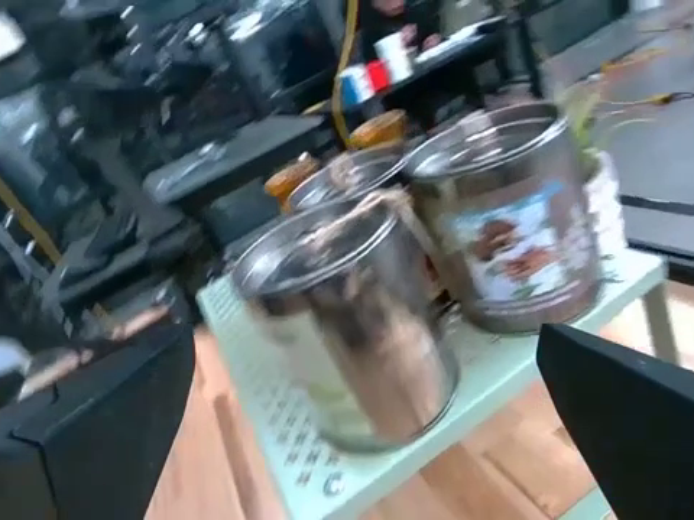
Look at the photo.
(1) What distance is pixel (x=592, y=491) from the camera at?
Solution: I'd say 29.1 centimeters.
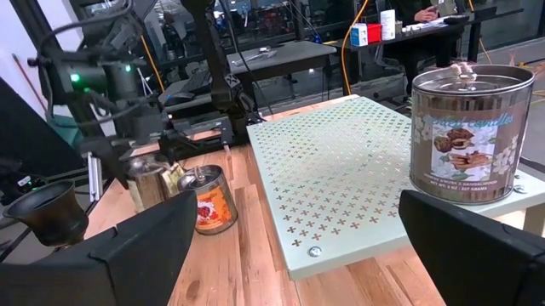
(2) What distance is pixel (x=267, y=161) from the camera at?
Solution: I'd say 34.3 centimeters.
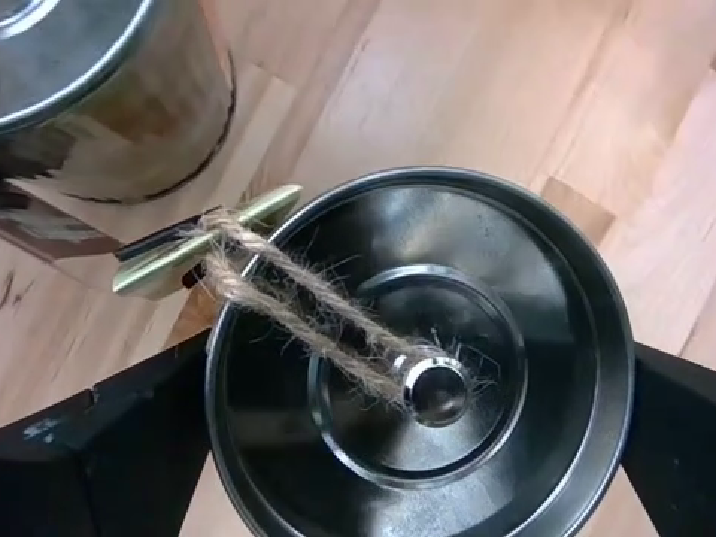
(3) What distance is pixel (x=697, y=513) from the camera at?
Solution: I'd say 7.2 centimeters.
